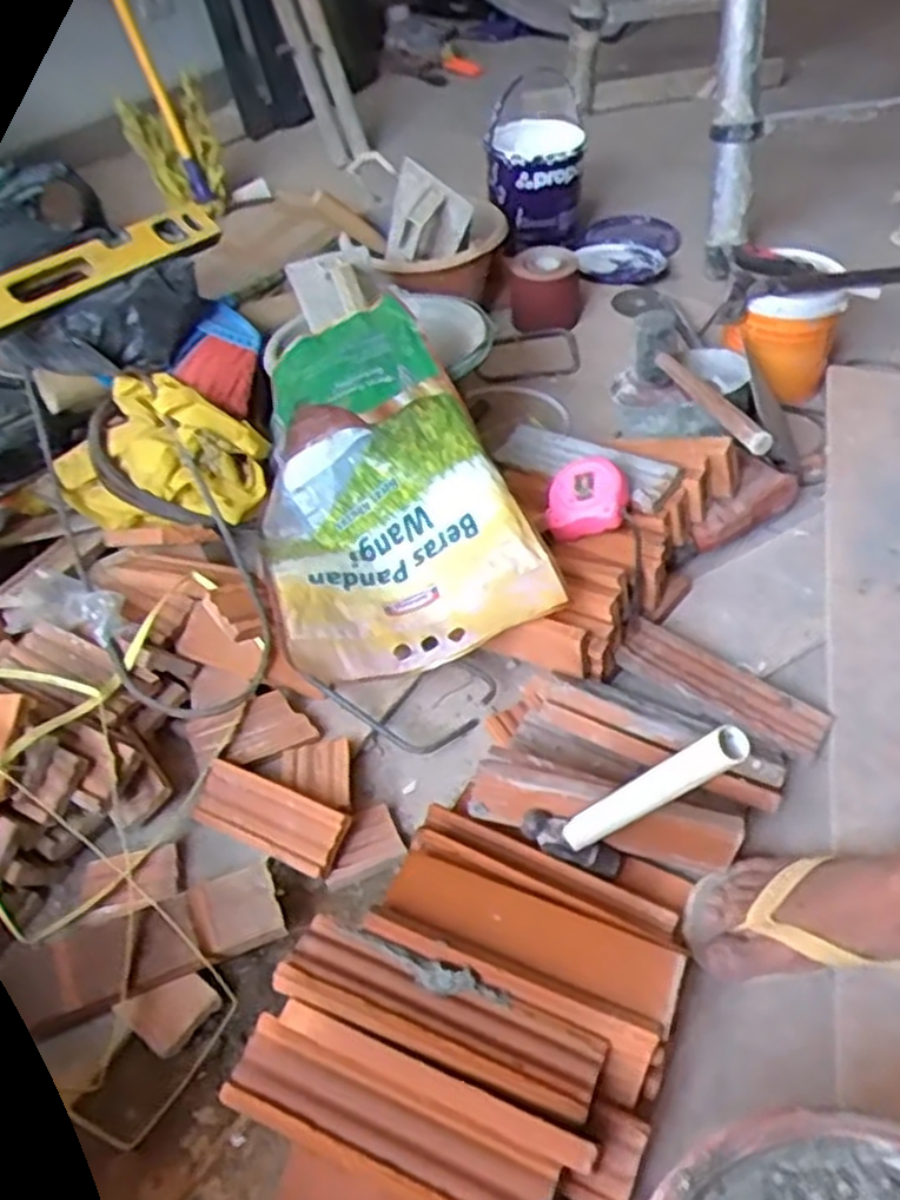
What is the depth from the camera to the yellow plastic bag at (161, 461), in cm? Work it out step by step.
Edges: (56, 460), (267, 459)
Actual span across the view ≈ 25.2 cm
Apparent span = √((267 − 56)² + (460 − 459)²) = 211 px
Focal length ≈ 900 px
Distance from the camera = focal length × actual span / apparent span = 900 × 25.2 / 211 = 107.5 cm
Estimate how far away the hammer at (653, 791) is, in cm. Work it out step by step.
Edges: (542, 848), (749, 739)
Actual span across the view ≈ 17.7 cm
Apparent span = √((749 − 542)² + (848 − 739)²) = 234 px
Distance from the camera = focal length × actual span / apparent span = 900 × 17.7 / 234 = 68.1 cm
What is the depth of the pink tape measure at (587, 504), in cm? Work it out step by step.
Edges: (587, 457), (587, 537)
Actual span across the view ≈ 8.8 cm
Apparent span = 537 − 457 = 80 px
Distance from the camera = focal length × actual span / apparent span = 900 × 8.8 / 80 = 99.0 cm
